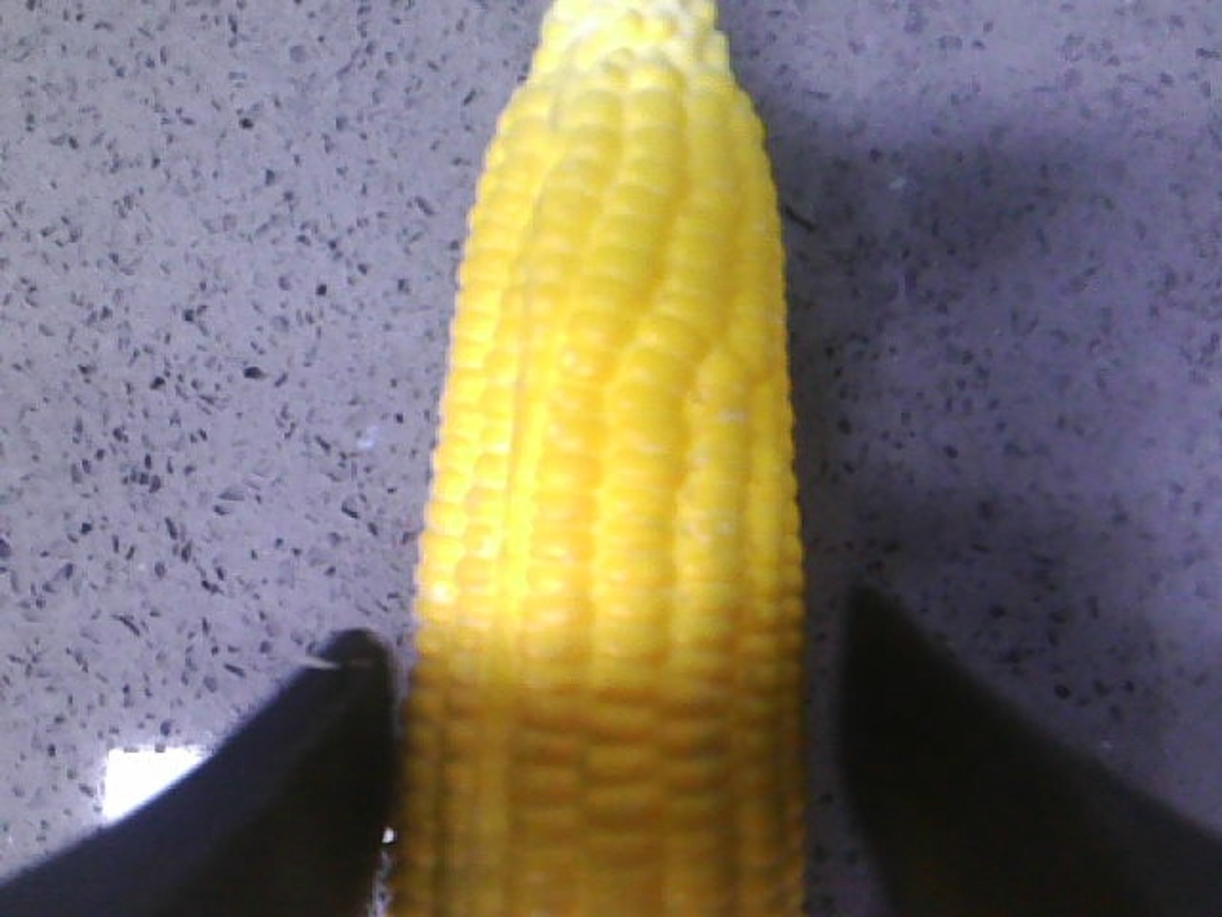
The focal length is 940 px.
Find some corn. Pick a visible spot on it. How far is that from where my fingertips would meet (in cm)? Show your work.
Where the fingertips would meet: at (629, 694), depth ≈ 11.7 cm
Corn: at (604, 698), depth ≈ 10.1 cm
Forward = object depth - fingertip depth = 10.1 - 11.7 = -1.6 cm
Right of the fingertips ≈ -0.3 cm
Down from the fingertips ≈ -0.4 cm
Straight-line distance = √(forward² + right² + down²) = √((-1.6)² + (-0.3)² + (-0.4)²) = 1.7 cm
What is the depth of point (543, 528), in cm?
10.7
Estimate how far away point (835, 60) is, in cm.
15.8
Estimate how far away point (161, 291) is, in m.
0.159
